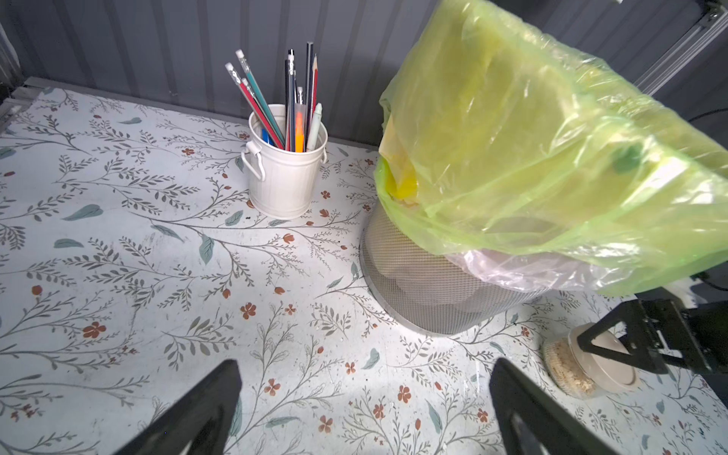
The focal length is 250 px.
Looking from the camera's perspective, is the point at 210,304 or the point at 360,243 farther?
the point at 360,243

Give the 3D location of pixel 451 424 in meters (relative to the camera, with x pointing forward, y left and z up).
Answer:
(0.289, -0.099, -0.210)

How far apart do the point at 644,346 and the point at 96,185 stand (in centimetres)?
62.8

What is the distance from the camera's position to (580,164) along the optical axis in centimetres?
12.6

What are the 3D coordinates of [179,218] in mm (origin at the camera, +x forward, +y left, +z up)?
(318, 230, 9)

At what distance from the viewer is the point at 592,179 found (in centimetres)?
13.0

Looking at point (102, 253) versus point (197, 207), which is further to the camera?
point (197, 207)

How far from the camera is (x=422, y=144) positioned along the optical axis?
0.599 feet

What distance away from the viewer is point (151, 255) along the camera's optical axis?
28.3 cm

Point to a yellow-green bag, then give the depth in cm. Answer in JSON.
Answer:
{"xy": [501, 167], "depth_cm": 14.4}

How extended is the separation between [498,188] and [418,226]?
69 mm

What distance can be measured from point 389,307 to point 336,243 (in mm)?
116

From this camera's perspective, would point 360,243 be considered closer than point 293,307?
No

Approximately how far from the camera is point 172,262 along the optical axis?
0.29 m

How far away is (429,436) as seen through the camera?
0.899 ft

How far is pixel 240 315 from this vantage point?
0.914 ft

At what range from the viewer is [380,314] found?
1.114ft

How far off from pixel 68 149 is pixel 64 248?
145 millimetres
